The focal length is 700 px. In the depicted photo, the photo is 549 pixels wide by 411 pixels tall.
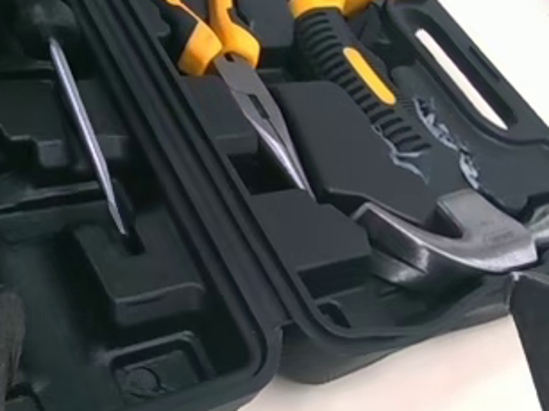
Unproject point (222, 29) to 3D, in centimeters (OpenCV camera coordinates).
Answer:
(-2.1, -6.9, 27.6)

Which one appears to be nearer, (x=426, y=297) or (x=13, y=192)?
(x=13, y=192)

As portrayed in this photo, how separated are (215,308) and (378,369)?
6.0 cm

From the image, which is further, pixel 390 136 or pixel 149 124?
pixel 390 136

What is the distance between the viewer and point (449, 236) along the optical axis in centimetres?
26.0

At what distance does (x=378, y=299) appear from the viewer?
9.16 inches

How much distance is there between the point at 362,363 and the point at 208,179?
0.07m

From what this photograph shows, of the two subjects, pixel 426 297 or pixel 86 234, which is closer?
pixel 86 234

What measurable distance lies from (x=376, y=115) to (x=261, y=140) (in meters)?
0.06

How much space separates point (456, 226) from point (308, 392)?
0.297ft

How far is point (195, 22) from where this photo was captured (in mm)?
268

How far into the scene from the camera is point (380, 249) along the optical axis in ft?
0.80

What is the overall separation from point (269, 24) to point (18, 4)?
0.348 ft

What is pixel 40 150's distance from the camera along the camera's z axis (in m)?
0.21

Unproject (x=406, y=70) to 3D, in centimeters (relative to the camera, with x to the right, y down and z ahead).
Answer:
(5.7, -5.9, 31.4)

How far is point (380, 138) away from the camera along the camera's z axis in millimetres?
274

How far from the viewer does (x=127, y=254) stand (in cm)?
20.0

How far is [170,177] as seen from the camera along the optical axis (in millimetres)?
217

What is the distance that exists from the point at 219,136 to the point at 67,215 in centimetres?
6.2

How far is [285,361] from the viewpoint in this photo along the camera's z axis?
204mm

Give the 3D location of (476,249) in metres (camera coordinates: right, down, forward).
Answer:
(0.071, 0.016, 0.253)
